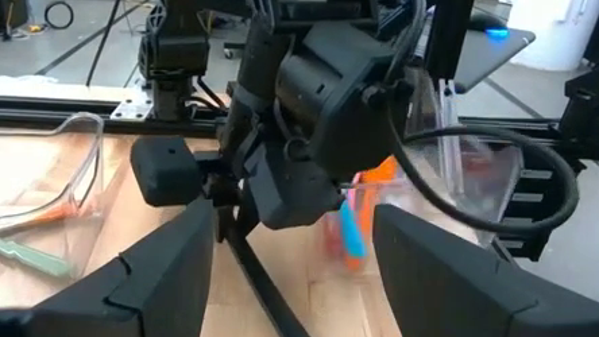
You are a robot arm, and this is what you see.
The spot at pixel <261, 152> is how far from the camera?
32.1 cm
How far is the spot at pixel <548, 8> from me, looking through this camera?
375.6 cm
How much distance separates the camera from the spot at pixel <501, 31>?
112.4 cm
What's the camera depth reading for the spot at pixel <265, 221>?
31.5 cm
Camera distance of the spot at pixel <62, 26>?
404.6 cm
